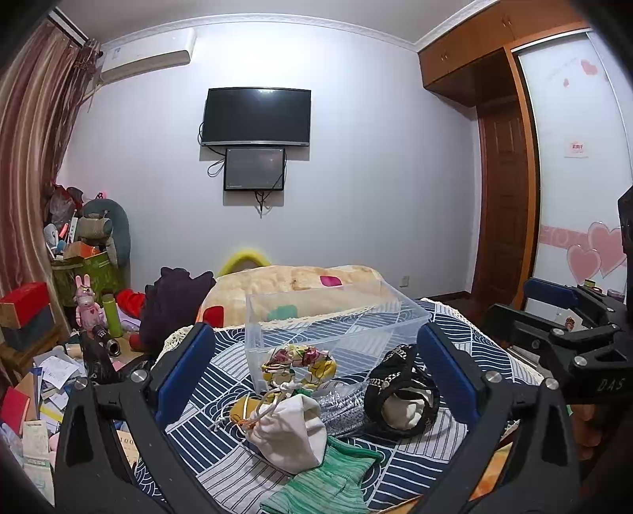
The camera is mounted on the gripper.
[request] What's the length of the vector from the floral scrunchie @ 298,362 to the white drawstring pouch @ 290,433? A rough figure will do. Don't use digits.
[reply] ten centimetres
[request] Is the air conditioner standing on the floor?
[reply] No, it is mounted high on the wall.
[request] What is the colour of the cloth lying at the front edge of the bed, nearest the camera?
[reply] The cloth is green.
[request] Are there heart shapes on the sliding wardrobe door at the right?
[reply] Yes, the door is decorated with heart shapes.
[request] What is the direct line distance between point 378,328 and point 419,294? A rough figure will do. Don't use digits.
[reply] two hundred two centimetres
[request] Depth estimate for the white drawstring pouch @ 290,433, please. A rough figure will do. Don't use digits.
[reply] fifteen centimetres
